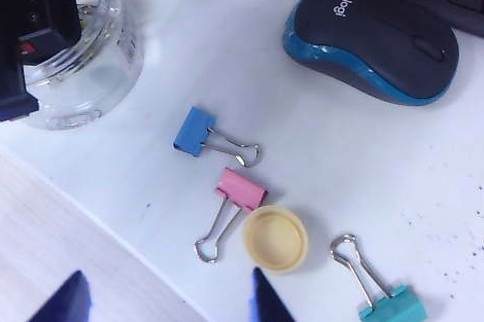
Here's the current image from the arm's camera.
> how much to nudge the hand left or right for the mouse
Give it in mm. Roughly is fine.
94 millimetres to the right
> can u tell if the pink binder clip seen at <245, 194> is left or right of gripper
Right
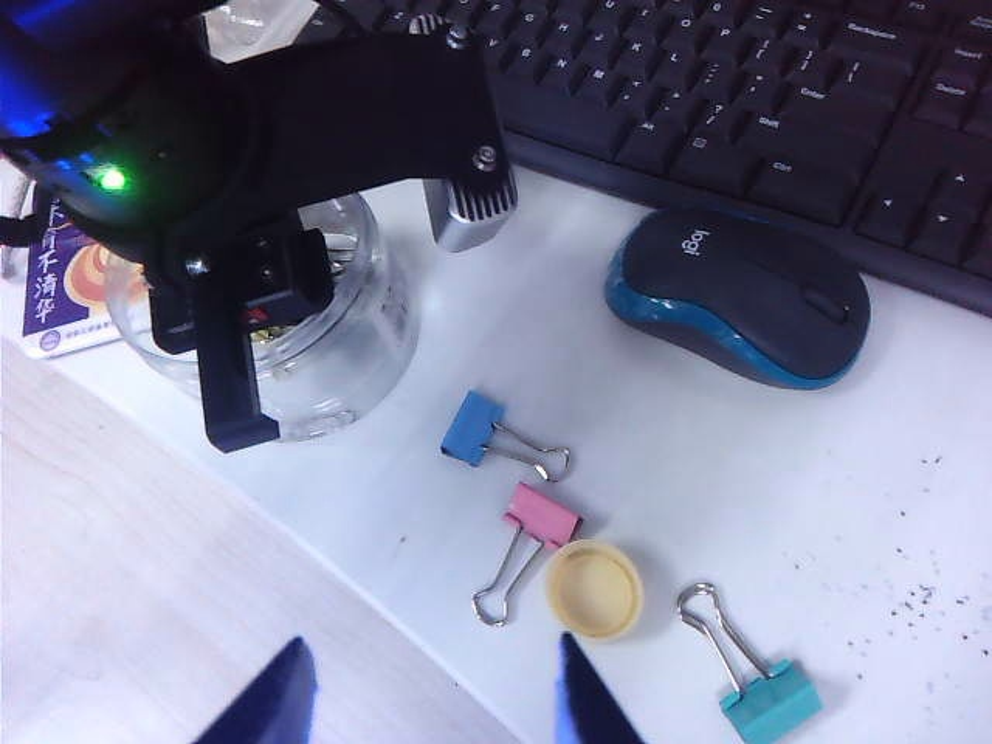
> how much to nudge the hand left or right for the round yellowish cap
Give it in mm. Roughly is fine.
37 millimetres to the right
> can u tell if the pink binder clip seen at <535, 515> is left or right of gripper
Right
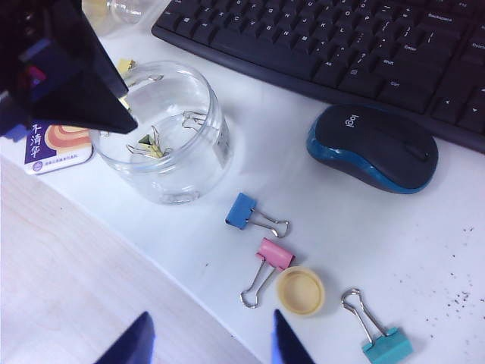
> how much to nudge the hand left or right for the pink binder clip seen at <270, 253>
Give it in mm. Roughly is fine.
23 millimetres to the right
> can u tell if the round yellowish cap is left or right of gripper
Right
